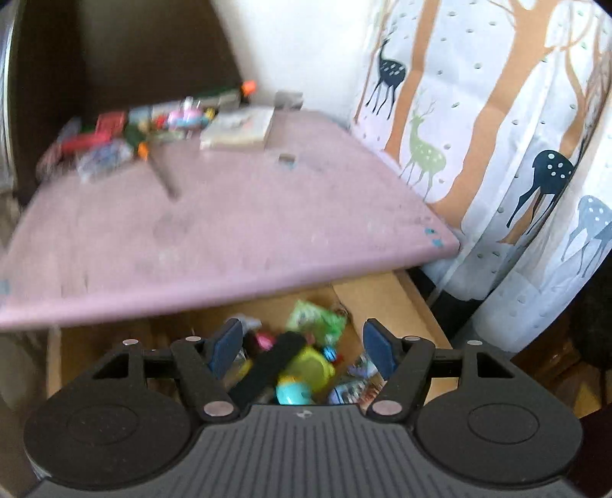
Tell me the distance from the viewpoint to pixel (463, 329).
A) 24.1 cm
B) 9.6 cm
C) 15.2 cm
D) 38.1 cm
D

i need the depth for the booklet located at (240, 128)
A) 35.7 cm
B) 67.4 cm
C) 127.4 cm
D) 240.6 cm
A

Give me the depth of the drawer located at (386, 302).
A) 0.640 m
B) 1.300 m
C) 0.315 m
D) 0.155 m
C

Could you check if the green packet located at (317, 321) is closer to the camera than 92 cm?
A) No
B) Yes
B

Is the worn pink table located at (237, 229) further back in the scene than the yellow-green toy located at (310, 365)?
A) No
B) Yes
A

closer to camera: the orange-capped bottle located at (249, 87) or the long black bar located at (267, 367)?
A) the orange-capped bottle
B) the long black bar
B

